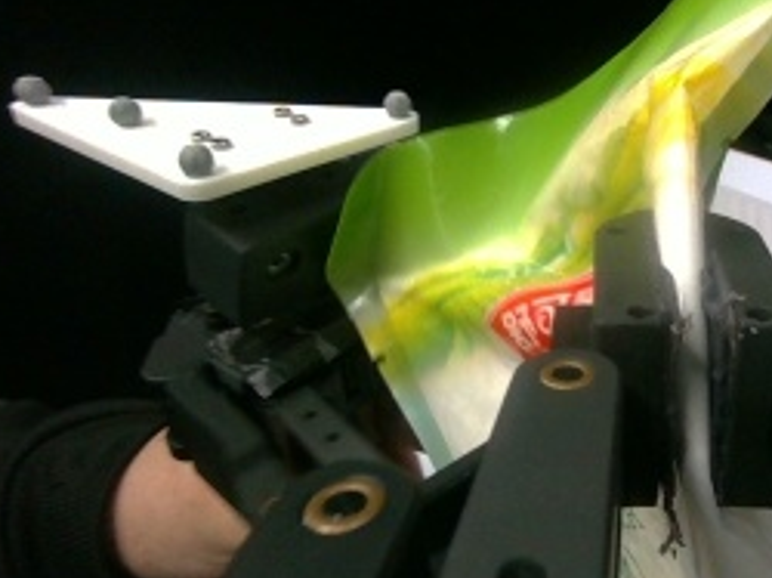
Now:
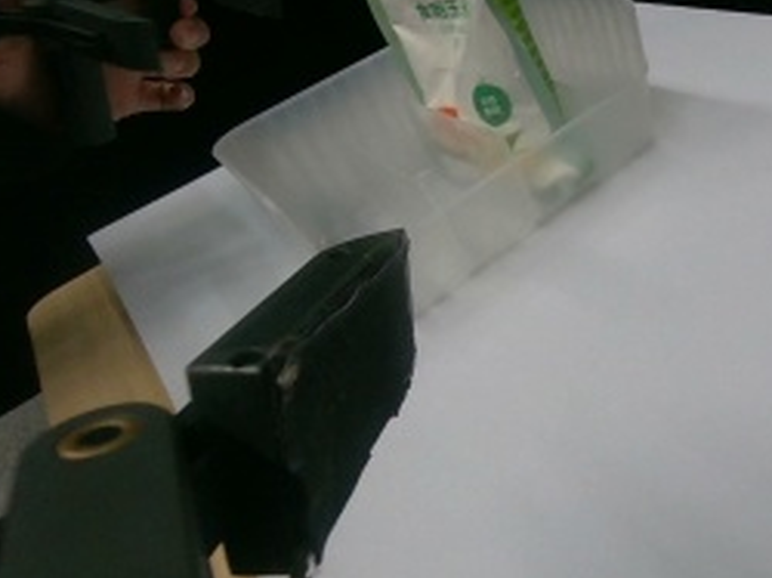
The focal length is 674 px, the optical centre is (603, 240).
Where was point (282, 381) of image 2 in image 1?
on the gripper
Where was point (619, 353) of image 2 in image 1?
out of view
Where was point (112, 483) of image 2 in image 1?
on the gripper
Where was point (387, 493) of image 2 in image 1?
out of view
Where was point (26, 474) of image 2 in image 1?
on the gripper
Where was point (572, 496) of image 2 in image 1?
out of view
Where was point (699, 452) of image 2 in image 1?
out of view
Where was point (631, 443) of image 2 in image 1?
out of view
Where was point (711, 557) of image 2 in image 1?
out of view
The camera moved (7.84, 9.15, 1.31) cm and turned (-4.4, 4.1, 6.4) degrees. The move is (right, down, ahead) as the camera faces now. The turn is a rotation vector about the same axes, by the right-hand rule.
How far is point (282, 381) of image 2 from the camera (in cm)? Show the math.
Same point in image 1: it moves with the camera, so can't triangulate
Estimated depth: about 6.2 cm
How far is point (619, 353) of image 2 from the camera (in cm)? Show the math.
Same point in image 1: out of view, so can't triangulate
Estimated depth: about 30.8 cm
